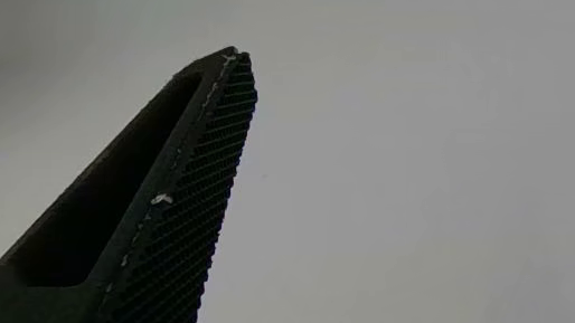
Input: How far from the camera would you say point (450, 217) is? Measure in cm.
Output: 29.8 centimetres.
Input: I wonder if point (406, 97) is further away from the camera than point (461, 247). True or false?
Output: True.
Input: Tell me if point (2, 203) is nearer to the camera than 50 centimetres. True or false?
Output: True.
